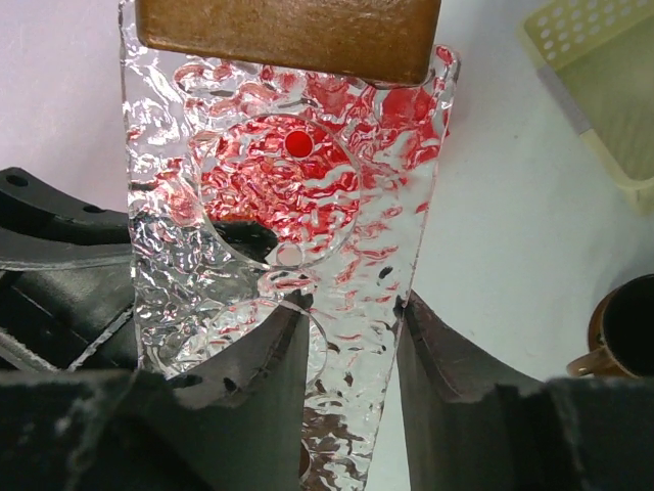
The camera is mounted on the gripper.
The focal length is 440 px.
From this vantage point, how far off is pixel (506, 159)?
around 17.8 inches

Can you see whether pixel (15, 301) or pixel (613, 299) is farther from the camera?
pixel (613, 299)

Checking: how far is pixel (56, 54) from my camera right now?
around 25.0 inches

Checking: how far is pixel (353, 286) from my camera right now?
around 4.7 inches

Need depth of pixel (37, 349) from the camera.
around 6.4 inches

